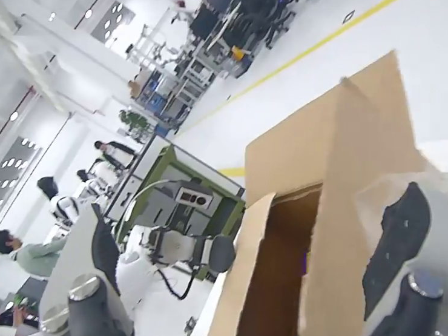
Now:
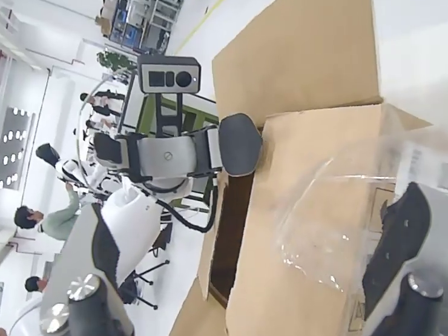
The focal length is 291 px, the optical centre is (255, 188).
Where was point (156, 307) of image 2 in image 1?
out of view
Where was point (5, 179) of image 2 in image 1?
out of view
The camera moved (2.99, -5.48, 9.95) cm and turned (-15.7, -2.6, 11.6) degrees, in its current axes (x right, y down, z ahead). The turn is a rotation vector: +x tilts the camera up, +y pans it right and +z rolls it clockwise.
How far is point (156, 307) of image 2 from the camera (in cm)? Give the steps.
In image 1: out of view, so can't triangulate
Estimated depth ≈ 332.4 cm
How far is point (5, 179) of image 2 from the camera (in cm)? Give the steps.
In image 1: out of view, so can't triangulate
Estimated depth ≈ 592.1 cm
